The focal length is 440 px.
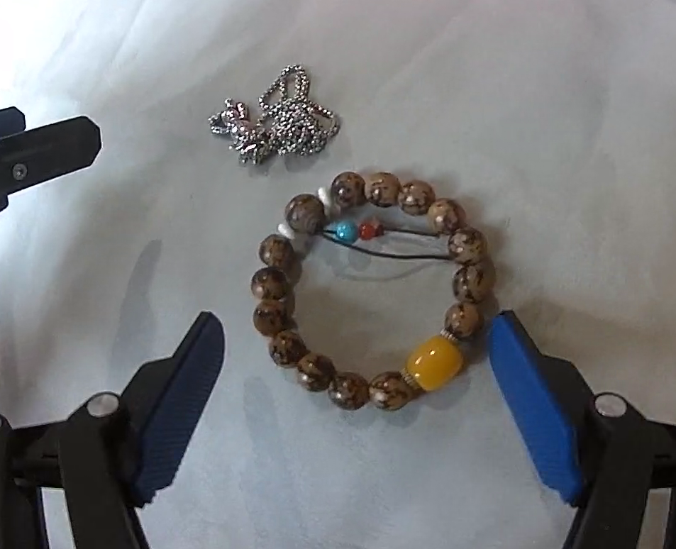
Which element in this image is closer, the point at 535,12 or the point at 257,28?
the point at 535,12

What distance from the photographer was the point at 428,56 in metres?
0.156

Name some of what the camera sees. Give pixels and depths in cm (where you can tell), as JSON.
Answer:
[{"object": "wooden bead bracelet", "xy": [372, 287]}, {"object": "yellow barrel bead", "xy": [432, 364], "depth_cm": 11.5}, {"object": "white sheet", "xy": [639, 206], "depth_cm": 11.8}]

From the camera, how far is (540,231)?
0.126 metres

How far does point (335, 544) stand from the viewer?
0.376ft

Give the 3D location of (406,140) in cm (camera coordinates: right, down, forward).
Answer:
(2.4, -4.7, 14.7)

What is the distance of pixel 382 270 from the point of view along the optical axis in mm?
136

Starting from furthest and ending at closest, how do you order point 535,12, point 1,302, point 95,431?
1. point 1,302
2. point 535,12
3. point 95,431

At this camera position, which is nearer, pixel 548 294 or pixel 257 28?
pixel 548 294

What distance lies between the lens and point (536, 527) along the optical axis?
0.102m

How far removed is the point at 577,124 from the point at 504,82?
0.032m

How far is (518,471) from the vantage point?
0.109m

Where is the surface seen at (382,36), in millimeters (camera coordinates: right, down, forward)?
(19, -100, 165)

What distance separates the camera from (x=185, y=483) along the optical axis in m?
0.132

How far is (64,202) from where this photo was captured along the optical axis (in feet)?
0.615

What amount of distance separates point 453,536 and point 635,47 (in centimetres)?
19.4

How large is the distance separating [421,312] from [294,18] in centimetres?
15.1

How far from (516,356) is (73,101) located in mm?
264
